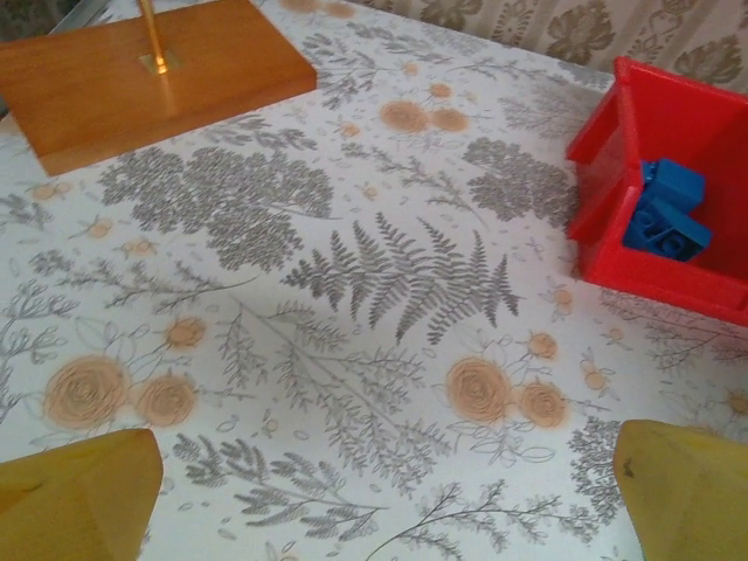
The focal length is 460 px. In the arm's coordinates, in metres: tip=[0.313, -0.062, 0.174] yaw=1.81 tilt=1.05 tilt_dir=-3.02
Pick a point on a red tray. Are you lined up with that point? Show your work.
Red tray: pixel (656, 113)
Going straight down, the gripper lands at: (323, 524)
Error right in the picture ≈ 0.247 m
Error up in the picture ≈ 0.292 m
Picture right, in the arm's axes = (cos(yaw), sin(yaw)) = (cos(1.81), sin(1.81)) = (-0.237, 0.972)
Picture up, in the arm's axes = (-sin(yaw), cos(yaw)) = (-0.972, -0.237)
Move = error right · picture right + error up · picture up = 0.247 · (-0.237, 0.972) + 0.292 · (-0.972, -0.237) = (-0.342, 0.171) m
New position = tip + move = (0.313, -0.062) + (-0.342, 0.171) = (-0.029, 0.109) m
Length of the move = √((-0.342)² + 0.171²) = 0.382 m
Lined up (within 0.02 m)? 0.382 ≥ 0.02, so no
